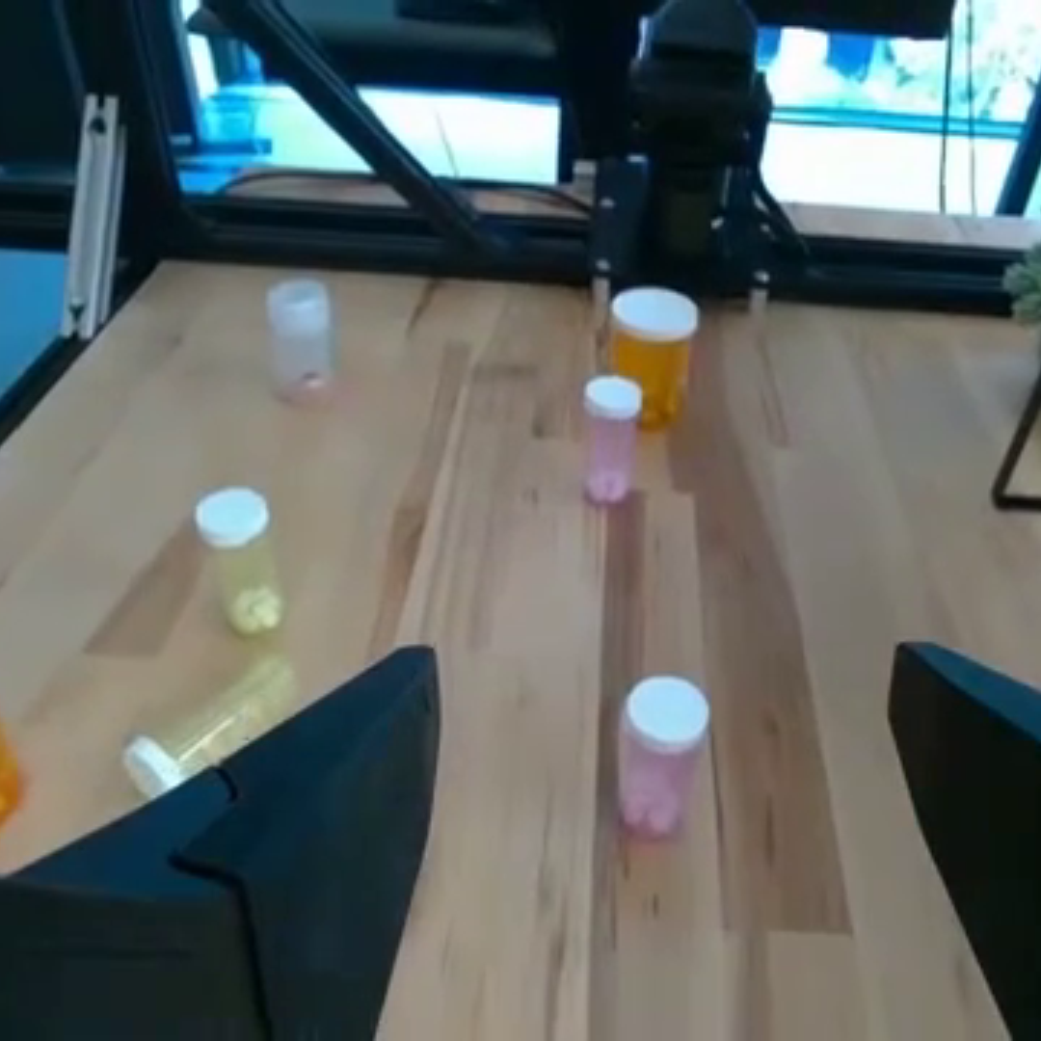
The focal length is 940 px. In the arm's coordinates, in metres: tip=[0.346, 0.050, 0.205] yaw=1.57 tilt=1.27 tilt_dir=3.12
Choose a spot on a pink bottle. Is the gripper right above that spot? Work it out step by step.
Pink bottle: pixel (666, 707)
Going straight down, the gripper lands: below the image
Error right in the image ≈ 0.022 m
Error up in the image ≈ 0.127 m
Image right, in the arm's axes = (cos(yaw), sin(yaw)) = (cos(1.57), sin(1.57)) = (0.001, 1.000)
Image up, in the arm's axes = (-sin(yaw), cos(yaw)) = (-1.000, 0.001)
Move = error right × image right + error up × image up = 0.022 × (0.001, 1.000) + 0.127 × (-1.000, 0.001) = (-0.127, 0.022) m
Target = tip + move = (0.346, 0.050) + (-0.127, 0.022) = (0.219, 0.072) m
Distance to move = √((-0.127)² + 0.022²) = 0.129 m
Lined up (within 0.02 m)? 0.129 ≥ 0.02, so no
